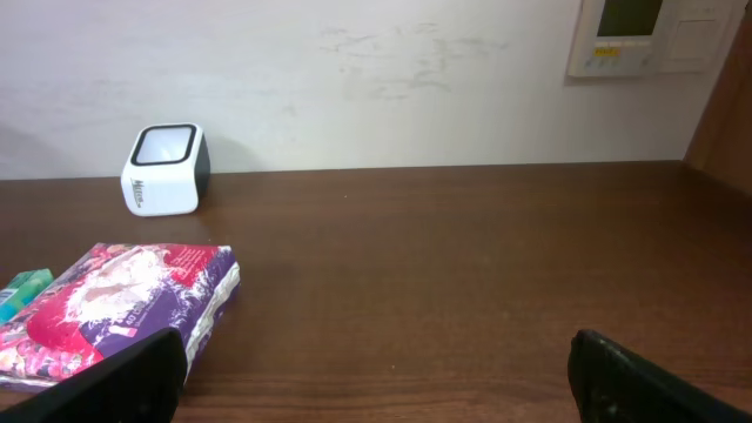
distance from fingertips to the pale green packet at pixel 29,282 ... 35cm
